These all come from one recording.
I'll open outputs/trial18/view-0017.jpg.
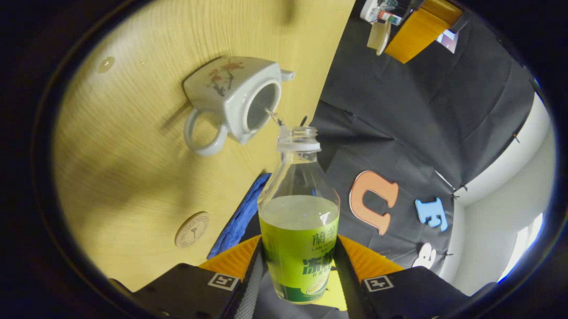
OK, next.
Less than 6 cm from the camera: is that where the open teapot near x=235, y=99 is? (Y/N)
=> N
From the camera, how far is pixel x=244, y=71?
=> approximately 10.7 cm
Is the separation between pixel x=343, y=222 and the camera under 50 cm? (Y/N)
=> N
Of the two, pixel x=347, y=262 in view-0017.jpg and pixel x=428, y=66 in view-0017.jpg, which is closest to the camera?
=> pixel x=347, y=262 in view-0017.jpg
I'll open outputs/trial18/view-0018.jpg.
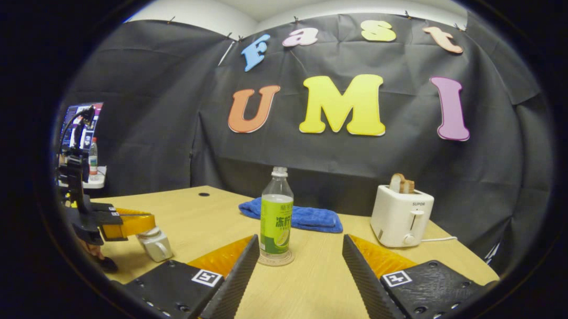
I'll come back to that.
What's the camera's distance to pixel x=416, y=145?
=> approximately 45.8 cm
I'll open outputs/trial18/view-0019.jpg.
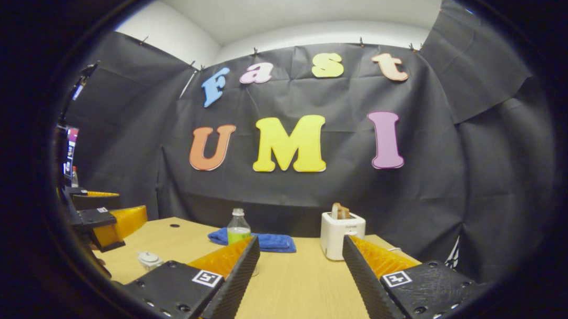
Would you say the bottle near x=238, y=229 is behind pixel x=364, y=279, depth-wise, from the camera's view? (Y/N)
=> Y
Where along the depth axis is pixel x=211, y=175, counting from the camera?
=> approximately 88.7 cm
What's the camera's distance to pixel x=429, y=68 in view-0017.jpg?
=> approximately 61.0 cm
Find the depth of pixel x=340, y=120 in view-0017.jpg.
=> approximately 91.5 cm
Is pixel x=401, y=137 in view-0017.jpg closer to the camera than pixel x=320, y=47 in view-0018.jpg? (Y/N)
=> N
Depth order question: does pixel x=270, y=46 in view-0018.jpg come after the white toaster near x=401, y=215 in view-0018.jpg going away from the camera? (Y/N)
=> Y
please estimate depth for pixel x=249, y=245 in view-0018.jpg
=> approximately 11.6 cm
